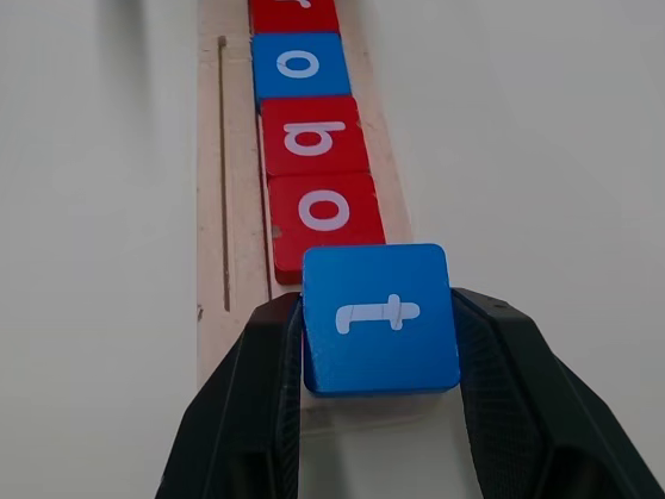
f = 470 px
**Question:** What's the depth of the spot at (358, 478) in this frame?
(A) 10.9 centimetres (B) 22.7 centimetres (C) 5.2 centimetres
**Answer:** (A)

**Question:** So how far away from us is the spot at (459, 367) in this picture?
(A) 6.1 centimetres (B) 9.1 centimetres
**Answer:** (B)

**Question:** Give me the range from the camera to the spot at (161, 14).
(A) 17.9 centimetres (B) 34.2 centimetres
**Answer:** (A)

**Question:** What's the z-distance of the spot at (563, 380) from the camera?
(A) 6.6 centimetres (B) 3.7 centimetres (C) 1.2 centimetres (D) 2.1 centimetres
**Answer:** (A)

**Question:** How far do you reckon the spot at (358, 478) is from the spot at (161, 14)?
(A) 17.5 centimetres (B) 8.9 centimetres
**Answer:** (A)

